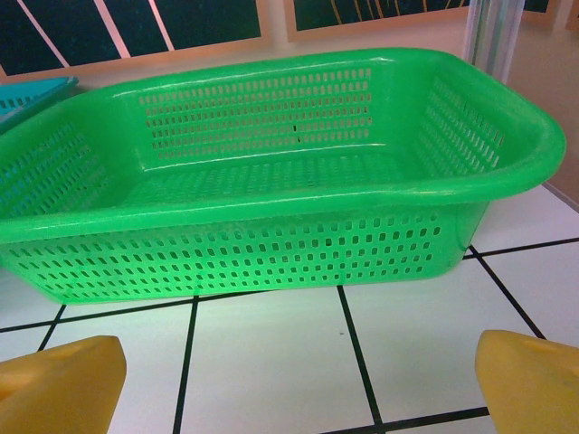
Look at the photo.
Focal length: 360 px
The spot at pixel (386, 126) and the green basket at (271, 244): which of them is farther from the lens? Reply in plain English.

Out of the spot at pixel (386, 126) and the green basket at (271, 244), the one further from the camera is the spot at pixel (386, 126).

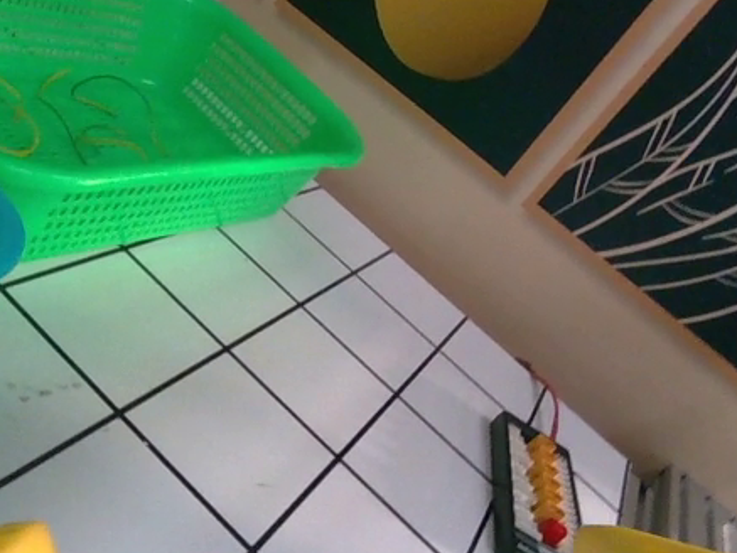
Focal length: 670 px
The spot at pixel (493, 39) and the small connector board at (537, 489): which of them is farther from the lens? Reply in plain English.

Out of the spot at pixel (493, 39) and the small connector board at (537, 489), the one further from the camera is the spot at pixel (493, 39).

